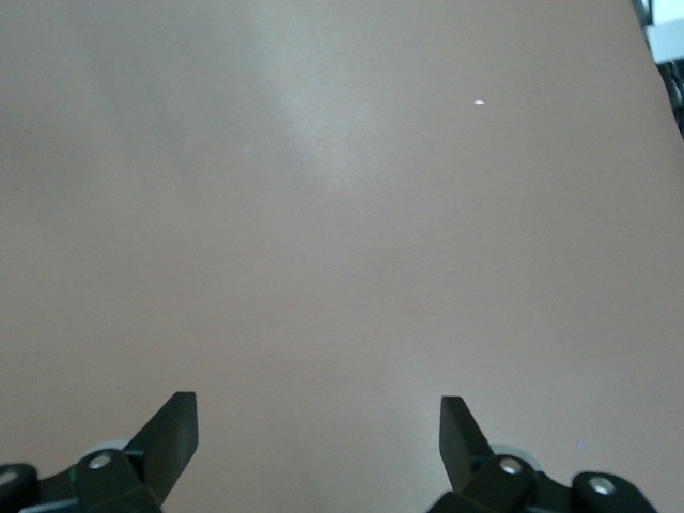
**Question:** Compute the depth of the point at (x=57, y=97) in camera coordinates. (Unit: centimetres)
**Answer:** 41.6 cm

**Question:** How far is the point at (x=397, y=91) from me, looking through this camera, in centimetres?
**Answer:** 41.9 cm

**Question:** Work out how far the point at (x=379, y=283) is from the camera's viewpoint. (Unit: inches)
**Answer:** 16.4 in

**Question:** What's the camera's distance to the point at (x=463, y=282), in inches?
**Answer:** 16.4 in

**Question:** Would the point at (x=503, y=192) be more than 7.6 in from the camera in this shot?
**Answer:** yep

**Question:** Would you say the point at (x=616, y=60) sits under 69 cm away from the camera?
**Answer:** yep

